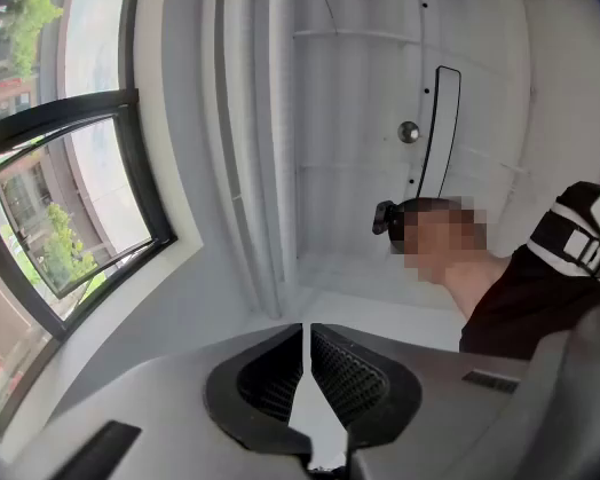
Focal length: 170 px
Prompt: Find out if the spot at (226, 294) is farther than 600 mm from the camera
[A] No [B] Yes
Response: B

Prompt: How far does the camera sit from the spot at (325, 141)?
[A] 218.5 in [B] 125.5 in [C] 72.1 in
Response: C

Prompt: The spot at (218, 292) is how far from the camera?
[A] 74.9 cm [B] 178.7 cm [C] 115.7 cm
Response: C

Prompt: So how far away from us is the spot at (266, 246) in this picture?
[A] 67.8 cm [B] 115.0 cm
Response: B

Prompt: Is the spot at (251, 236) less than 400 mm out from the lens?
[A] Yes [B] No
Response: B

